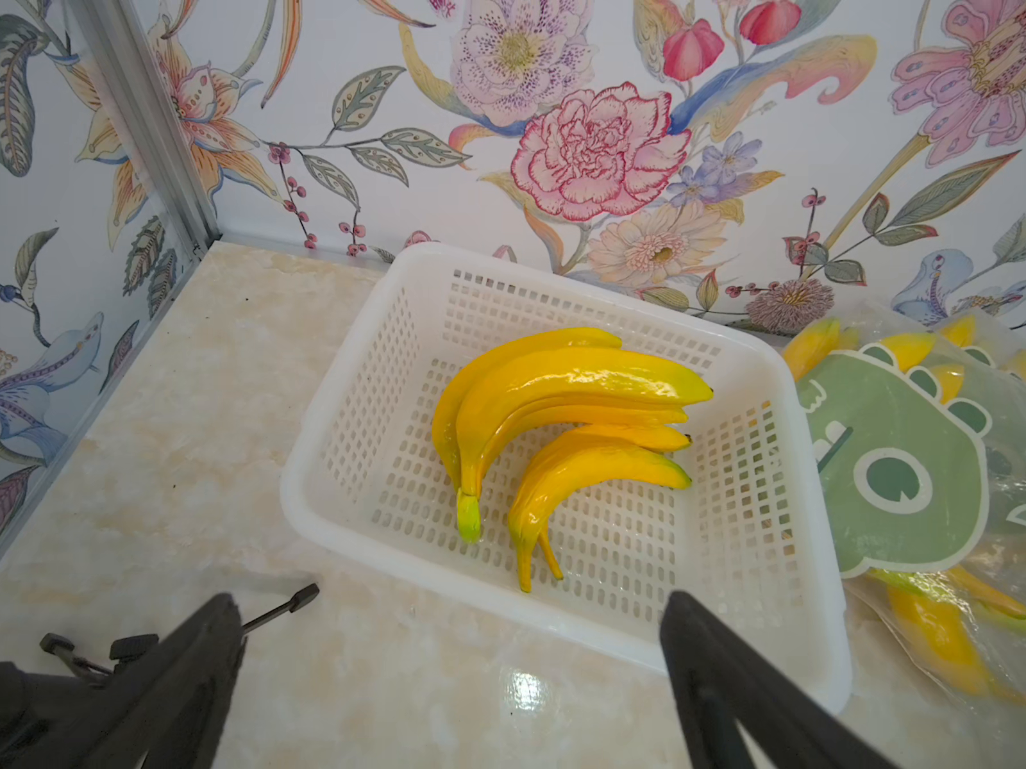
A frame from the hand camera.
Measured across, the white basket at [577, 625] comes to 0.353m.
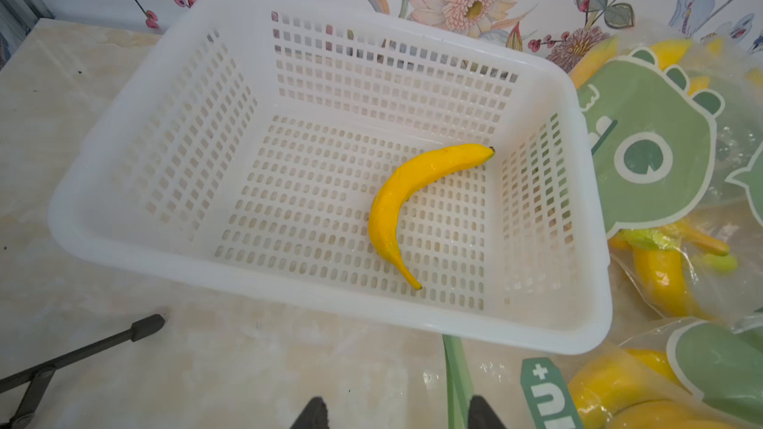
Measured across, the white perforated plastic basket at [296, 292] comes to 0.357m.
